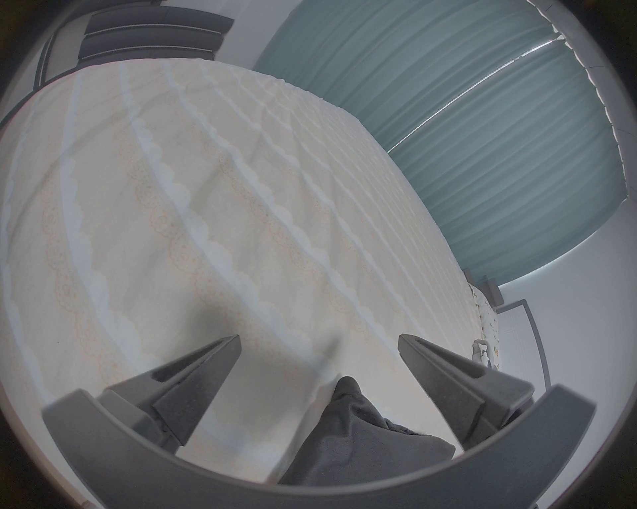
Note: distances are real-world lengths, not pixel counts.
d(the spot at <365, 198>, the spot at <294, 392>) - 31.8 cm
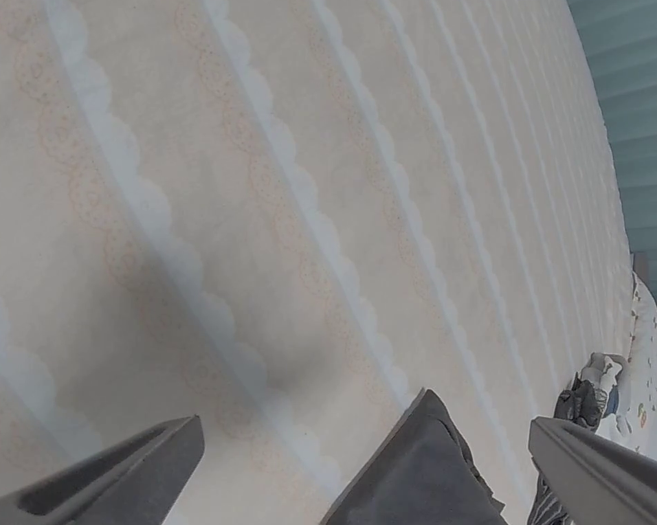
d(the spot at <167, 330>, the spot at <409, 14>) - 29.8 cm
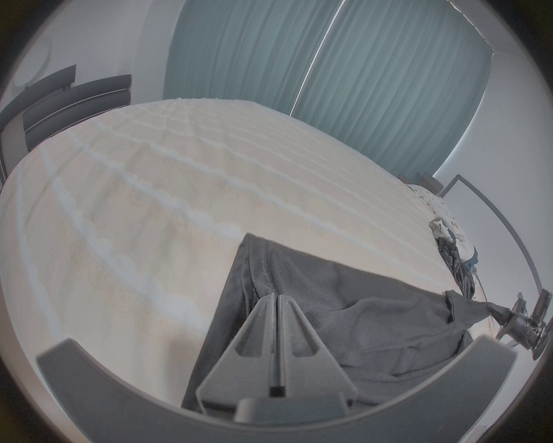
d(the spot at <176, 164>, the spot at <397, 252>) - 38.9 cm
